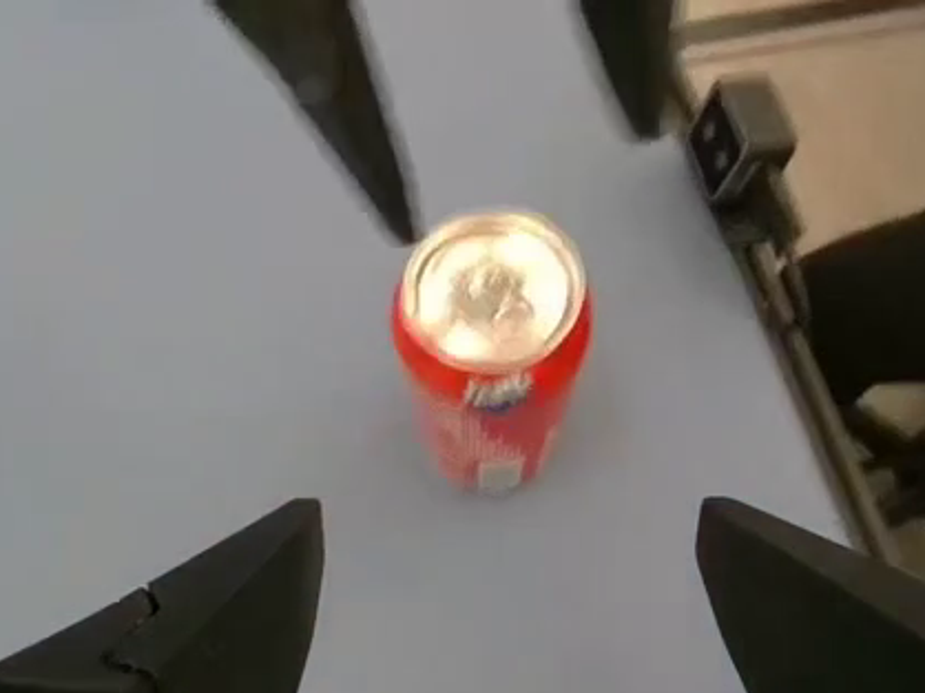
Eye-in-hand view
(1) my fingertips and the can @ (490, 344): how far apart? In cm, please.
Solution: approx. 9.9 cm
